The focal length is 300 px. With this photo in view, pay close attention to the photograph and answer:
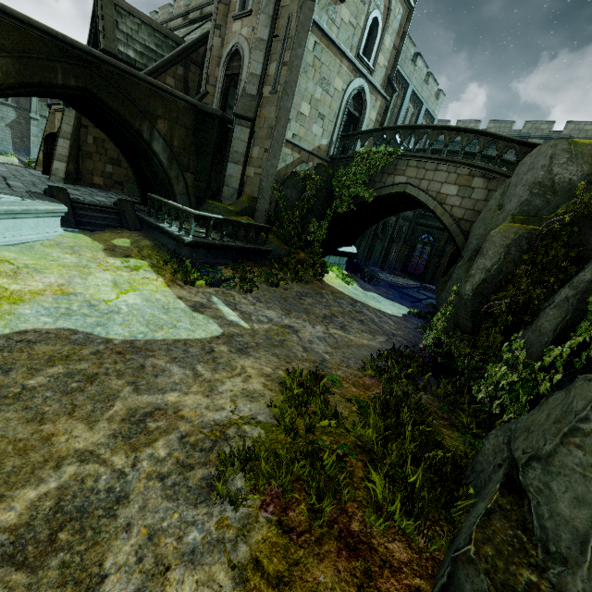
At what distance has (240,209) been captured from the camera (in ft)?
44.8

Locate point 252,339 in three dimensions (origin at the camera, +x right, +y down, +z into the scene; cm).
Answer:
(-109, 109, 735)

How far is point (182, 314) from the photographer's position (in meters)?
7.41

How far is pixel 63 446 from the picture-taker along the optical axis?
11.5 ft

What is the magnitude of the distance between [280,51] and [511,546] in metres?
17.2

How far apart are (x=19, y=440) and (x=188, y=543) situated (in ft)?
7.71

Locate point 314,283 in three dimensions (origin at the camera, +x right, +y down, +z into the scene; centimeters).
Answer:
(79, -54, 1290)

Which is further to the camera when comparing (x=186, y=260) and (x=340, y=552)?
(x=186, y=260)

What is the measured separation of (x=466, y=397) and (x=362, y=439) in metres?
3.63

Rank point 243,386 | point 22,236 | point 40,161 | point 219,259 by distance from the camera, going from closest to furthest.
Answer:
point 243,386
point 22,236
point 219,259
point 40,161

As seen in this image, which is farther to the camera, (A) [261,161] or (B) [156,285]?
(A) [261,161]

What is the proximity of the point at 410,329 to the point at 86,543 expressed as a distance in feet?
36.3

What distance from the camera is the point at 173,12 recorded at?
25672mm

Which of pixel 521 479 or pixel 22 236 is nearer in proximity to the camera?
pixel 521 479

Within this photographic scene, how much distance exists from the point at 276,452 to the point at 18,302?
577cm

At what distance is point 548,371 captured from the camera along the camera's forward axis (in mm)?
5477

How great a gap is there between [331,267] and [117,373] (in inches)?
516

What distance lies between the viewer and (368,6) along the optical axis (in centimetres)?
1416

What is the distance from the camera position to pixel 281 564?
2674 millimetres

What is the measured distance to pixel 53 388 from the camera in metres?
4.21

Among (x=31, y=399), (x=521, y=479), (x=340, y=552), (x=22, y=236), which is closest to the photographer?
(x=521, y=479)

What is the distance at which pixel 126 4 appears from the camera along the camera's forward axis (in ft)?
55.2

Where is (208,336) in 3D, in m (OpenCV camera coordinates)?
(-2.01, 0.93, 6.82)
